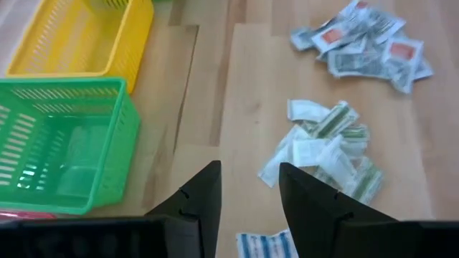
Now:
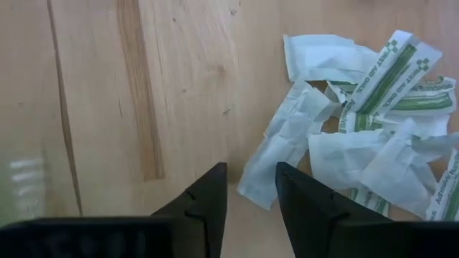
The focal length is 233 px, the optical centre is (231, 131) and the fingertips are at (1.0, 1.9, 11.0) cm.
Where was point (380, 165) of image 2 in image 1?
[325, 155]
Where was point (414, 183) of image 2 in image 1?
[341, 167]
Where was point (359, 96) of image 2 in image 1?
[319, 126]
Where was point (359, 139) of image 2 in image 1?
[316, 143]
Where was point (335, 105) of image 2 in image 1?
[307, 130]
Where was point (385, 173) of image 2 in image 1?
[327, 159]
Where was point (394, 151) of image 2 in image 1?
[332, 150]
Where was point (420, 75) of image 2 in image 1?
[349, 122]
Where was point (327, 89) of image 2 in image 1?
[303, 123]
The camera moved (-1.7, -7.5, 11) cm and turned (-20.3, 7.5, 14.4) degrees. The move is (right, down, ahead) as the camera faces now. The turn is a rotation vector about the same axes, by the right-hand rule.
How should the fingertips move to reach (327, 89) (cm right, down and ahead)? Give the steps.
Match in image 1: (303, 123)
Lens distortion: small
Without the rotation = (303, 123) rotated by (20.3, -7.5, -14.4) degrees = (260, 22)
Disparity in x = 260 - 327 = -67 px
Pixels from centre = 260 - 231 = 29 px
Depth = (focal length * move right - pixels from centre * move ahead) / disparity = (233 * (-1.7) - 29 * 11) / (-67) = (-396.1 - 319) / (-67) = -715.1 / (-67) = 10.7 cm
Right of the camera = (x - centre x) * depth / focal length = (327 - 231) * 10.7 / 233 = 4.4 cm
Down from the camera = (y - centre y) * depth / focal length = (89 - 131) * 10.7 / 233 = -1.9 cm
Offset = (right, down, depth) - fingertips = (4.4, -1.9, 10.7) - (1.0, 1.9, 11.0) = (3.4, -3.8, -0.3) cm
Between the fingers? no
